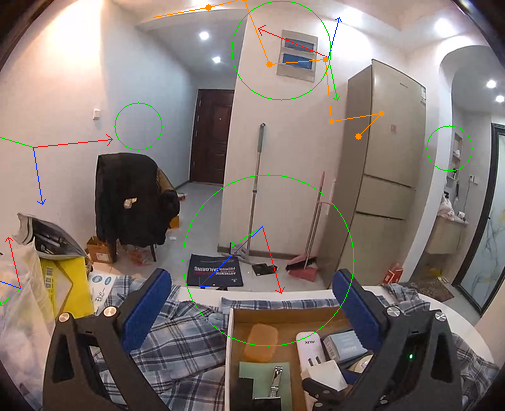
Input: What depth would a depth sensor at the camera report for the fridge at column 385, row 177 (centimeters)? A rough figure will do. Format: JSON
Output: {"estimate_cm": 105}
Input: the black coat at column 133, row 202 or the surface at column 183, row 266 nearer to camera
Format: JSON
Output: {"estimate": "black coat at column 133, row 202"}
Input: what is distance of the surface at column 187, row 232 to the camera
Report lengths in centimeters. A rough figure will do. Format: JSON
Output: {"estimate_cm": 210}
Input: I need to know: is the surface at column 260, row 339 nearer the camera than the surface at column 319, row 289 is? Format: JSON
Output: {"estimate": true}
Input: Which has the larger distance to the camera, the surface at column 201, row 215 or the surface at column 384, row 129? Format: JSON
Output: {"estimate": "surface at column 201, row 215"}
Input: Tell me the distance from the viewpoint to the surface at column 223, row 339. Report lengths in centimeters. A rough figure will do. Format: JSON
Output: {"estimate_cm": 25}
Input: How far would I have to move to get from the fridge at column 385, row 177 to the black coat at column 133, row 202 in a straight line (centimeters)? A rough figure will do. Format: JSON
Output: {"estimate_cm": 168}
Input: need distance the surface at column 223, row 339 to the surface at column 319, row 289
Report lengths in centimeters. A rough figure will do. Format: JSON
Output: {"estimate_cm": 140}
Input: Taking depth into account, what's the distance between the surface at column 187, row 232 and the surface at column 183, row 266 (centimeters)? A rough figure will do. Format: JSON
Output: {"estimate_cm": 65}
